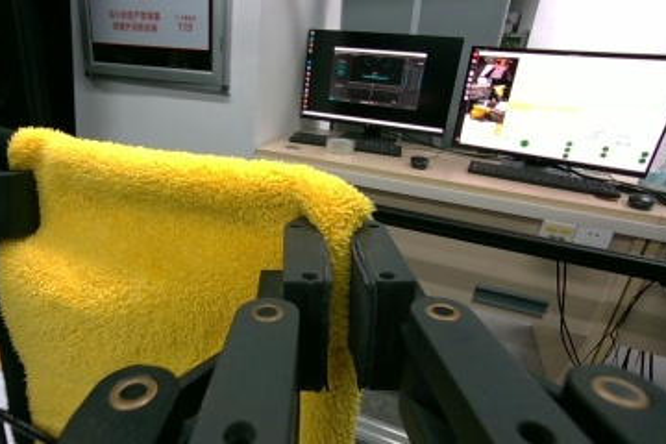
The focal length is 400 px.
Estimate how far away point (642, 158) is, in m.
1.25
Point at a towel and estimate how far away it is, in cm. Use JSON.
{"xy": [124, 283], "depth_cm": 12.8}
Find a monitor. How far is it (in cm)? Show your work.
Position in the image: (378, 74)
Edges: (304, 80), (451, 88)
Size in the image = √((451 - 304)² + (88 - 80)²) = 147 px
Physical size ≈ 59.7 cm
Distance from the camera = focal length × physical size / size in the image = 400 × 59.7 / 147 = 162.4 cm
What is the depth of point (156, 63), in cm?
144.5
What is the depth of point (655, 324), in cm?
111.5
